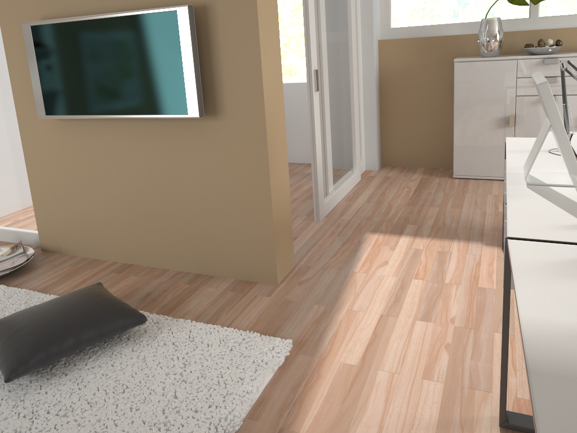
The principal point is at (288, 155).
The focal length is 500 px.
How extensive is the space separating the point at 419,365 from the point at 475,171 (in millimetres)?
2845

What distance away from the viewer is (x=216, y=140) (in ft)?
8.97

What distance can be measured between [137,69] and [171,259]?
117cm

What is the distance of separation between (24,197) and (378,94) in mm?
3330

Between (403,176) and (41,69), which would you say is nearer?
(41,69)

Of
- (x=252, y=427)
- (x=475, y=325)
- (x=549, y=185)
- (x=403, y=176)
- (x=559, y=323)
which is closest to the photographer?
(x=559, y=323)

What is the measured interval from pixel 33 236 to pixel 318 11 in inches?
104

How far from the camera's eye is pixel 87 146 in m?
3.12

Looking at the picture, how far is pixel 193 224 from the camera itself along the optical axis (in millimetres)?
2929

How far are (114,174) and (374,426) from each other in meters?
2.11

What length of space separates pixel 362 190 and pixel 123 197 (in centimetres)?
217

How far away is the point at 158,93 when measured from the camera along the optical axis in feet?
8.74

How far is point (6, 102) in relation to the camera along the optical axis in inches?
135

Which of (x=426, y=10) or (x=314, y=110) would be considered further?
(x=426, y=10)

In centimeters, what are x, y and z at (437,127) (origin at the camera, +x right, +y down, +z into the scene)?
(148, -28, 494)

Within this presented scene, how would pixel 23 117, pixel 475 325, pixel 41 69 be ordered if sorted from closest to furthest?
pixel 475 325 < pixel 41 69 < pixel 23 117

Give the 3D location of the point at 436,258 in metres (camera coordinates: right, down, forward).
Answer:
(0.90, 0.62, 2.99)

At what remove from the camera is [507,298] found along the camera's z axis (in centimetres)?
157

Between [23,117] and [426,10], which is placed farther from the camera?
[426,10]

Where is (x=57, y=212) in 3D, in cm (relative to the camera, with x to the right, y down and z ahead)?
(-157, 39, 336)

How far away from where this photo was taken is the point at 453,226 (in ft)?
11.4

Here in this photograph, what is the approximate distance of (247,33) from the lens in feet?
8.26

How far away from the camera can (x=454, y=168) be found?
460 centimetres
